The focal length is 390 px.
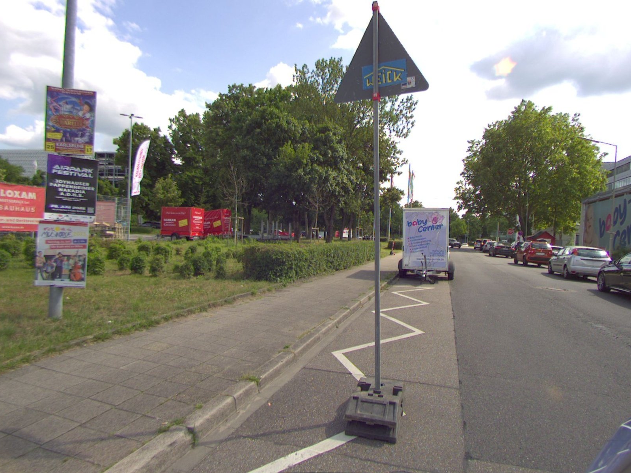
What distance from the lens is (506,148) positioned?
53.7 meters

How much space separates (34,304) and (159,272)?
381cm

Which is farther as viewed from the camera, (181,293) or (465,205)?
(465,205)

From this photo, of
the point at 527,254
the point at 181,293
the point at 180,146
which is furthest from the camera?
the point at 180,146

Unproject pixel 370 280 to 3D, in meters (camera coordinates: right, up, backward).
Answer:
(1.73, -1.35, -12.32)

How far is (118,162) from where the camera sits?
238 ft

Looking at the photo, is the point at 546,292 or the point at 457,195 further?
the point at 457,195

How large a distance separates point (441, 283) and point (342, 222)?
167ft

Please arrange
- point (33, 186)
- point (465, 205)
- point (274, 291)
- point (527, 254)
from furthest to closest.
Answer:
point (465, 205)
point (33, 186)
point (527, 254)
point (274, 291)

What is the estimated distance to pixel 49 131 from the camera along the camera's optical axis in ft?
16.8

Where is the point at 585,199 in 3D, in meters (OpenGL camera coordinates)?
(33.09, 4.37, -47.51)

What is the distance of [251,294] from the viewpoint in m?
8.27

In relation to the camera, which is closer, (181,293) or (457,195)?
(181,293)

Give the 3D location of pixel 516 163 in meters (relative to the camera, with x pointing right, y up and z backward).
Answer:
(28.52, 9.98, -55.05)

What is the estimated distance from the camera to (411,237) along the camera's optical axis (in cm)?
1378

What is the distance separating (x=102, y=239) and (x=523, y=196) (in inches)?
2243

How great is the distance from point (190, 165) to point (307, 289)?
69.8 m

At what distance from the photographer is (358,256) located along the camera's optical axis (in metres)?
17.9

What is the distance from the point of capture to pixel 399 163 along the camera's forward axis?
3696 cm

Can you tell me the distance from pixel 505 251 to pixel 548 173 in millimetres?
22883

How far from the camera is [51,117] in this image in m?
5.16

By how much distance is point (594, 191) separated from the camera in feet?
173

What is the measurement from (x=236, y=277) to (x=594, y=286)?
12.5m
